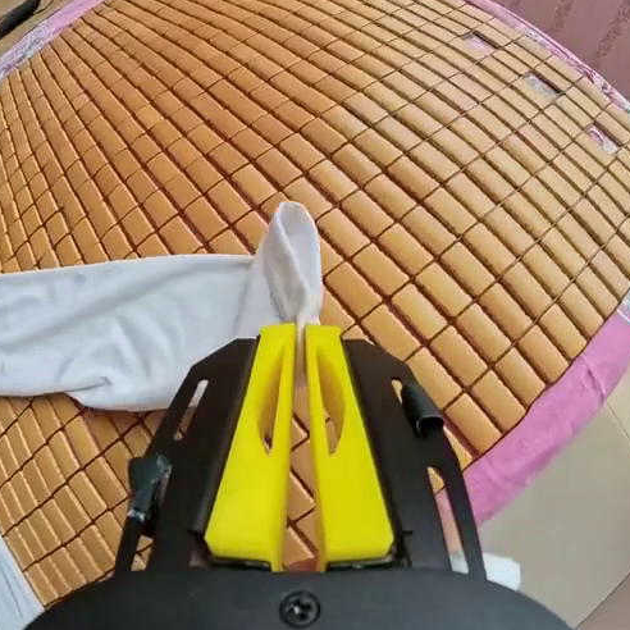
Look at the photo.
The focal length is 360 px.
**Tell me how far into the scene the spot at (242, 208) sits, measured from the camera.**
27.9 centimeters

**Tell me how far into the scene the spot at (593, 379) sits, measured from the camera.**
21.7 centimeters

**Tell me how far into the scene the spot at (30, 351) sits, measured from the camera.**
26.6 centimeters

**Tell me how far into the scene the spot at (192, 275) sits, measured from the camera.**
26.6 centimeters

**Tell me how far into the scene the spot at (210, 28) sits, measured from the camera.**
35.3 centimeters

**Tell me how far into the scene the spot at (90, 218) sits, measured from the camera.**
30.0 centimeters

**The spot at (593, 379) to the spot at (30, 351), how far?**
46.7 centimeters

